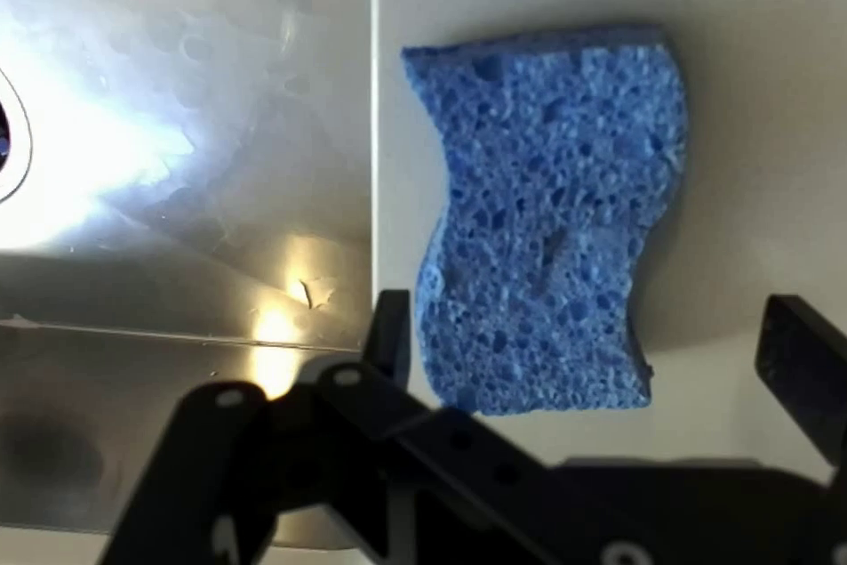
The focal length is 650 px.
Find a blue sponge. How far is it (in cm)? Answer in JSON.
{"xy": [557, 103], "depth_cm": 15.4}
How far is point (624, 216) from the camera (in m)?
0.168
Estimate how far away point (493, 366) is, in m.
0.189
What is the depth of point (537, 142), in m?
0.161
